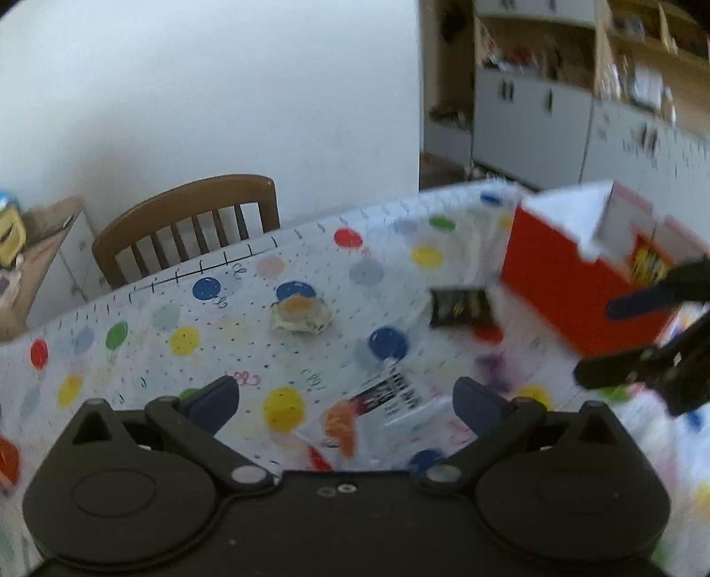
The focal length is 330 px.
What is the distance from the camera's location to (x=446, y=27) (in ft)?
6.968

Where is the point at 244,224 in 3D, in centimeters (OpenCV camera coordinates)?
(-25.0, -18.6, 75.6)

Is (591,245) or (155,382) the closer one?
(155,382)

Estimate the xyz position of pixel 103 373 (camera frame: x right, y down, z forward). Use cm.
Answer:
(-29.0, 8.5, 30.6)

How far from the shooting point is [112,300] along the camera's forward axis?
0.400m

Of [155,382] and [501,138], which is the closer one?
[155,382]

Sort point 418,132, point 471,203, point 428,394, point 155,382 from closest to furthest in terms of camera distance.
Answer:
point 428,394
point 155,382
point 471,203
point 418,132

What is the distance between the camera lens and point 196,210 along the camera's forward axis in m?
0.679

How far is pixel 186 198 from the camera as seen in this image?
0.654 meters

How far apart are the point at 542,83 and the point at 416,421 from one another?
2.323 meters

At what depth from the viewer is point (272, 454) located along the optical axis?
0.242 m

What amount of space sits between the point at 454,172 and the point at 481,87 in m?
0.842

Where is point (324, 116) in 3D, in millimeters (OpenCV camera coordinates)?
(-84, -641, 1019)

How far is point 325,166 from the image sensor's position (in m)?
1.137

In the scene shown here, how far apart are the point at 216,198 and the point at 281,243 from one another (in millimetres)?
320

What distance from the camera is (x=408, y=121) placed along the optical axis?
46.20 inches

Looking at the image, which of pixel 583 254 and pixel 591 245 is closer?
pixel 583 254

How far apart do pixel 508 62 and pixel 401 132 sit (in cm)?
163.9

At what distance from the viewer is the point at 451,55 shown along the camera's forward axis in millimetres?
2327

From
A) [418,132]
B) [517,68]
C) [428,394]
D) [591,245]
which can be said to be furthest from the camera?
[517,68]

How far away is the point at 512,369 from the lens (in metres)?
0.286

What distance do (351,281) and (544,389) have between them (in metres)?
0.252

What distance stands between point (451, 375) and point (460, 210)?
1.124ft
